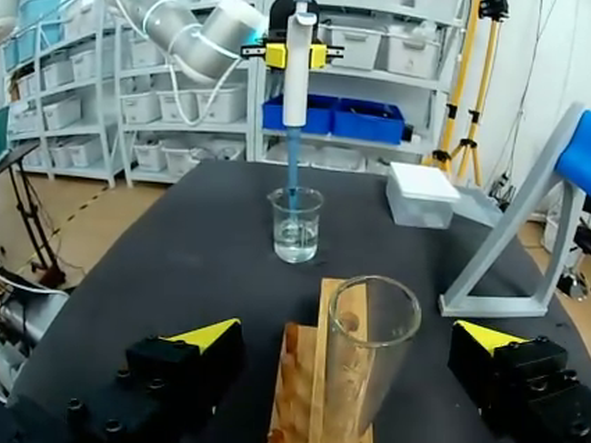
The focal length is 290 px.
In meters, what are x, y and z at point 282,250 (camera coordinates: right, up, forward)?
(-0.017, -0.038, 0.382)

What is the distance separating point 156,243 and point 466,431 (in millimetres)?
454

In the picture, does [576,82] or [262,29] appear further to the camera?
[576,82]

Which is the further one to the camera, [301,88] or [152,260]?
[152,260]

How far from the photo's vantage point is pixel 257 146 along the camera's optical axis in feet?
6.10

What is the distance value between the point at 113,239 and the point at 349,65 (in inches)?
70.06

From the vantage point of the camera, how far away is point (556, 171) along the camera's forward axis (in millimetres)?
183

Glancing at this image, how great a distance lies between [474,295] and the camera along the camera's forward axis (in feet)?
1.06

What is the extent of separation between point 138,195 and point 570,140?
248.1cm

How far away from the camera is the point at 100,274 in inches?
13.62

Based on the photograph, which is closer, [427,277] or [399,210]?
[427,277]

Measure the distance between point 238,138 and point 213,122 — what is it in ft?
0.98

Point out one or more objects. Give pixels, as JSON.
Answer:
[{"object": "clear test tube", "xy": [366, 364]}]

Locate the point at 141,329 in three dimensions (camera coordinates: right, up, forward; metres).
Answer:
(-0.178, -0.118, 0.281)

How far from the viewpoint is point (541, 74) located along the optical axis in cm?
154.8

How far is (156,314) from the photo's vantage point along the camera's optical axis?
0.30 metres

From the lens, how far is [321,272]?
371 mm

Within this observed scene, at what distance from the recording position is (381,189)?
582 mm
